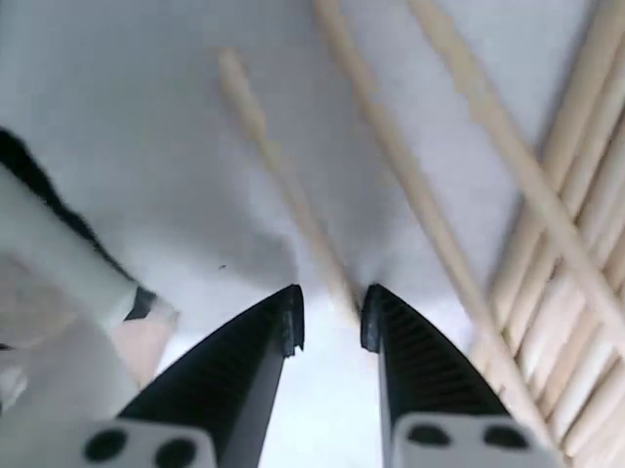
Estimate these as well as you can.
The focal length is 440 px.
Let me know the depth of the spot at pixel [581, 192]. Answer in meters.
Approx. 0.117 m
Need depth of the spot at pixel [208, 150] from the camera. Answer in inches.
Approx. 4.5 in
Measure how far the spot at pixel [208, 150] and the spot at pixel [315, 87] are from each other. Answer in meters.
Approx. 0.032 m
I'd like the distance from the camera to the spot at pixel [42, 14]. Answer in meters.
Approx. 0.099 m
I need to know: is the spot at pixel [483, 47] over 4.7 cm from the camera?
Yes
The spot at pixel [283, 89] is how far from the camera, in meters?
Approx. 0.108 m
